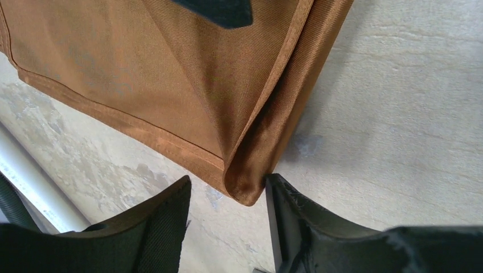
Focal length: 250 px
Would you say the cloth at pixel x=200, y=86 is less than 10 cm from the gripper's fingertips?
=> yes
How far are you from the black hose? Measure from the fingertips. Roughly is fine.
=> ~43 cm
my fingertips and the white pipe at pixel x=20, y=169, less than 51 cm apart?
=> yes
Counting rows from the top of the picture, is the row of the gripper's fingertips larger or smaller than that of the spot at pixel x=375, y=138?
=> larger
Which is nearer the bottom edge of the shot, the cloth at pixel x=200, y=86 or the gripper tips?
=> the gripper tips
